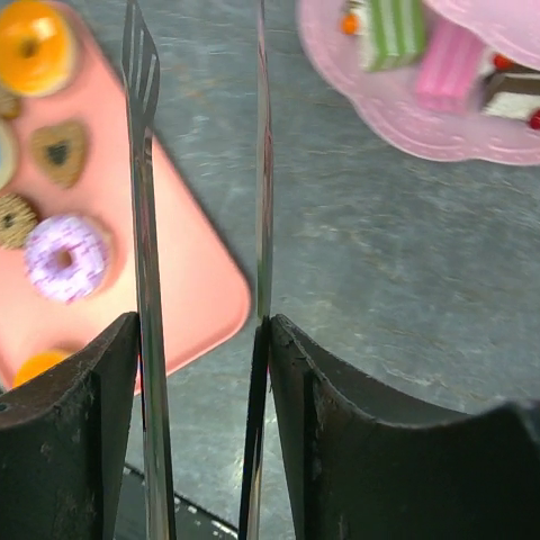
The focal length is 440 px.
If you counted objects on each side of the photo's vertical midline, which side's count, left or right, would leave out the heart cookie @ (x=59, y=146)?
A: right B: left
A: right
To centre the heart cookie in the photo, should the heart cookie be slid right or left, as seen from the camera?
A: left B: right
B: right
